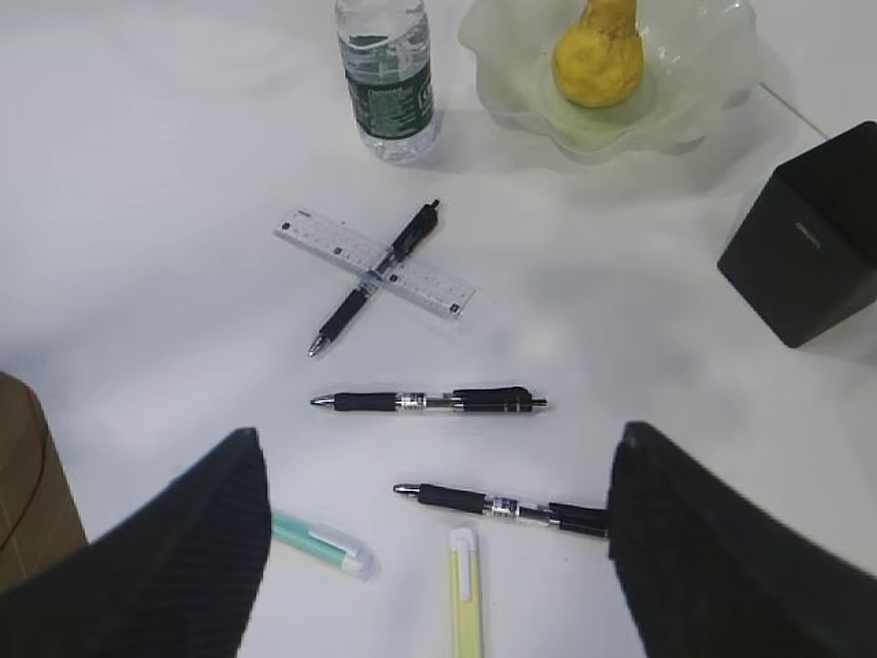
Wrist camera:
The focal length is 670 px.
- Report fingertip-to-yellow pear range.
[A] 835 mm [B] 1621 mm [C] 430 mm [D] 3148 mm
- C
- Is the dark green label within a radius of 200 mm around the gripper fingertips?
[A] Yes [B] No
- B
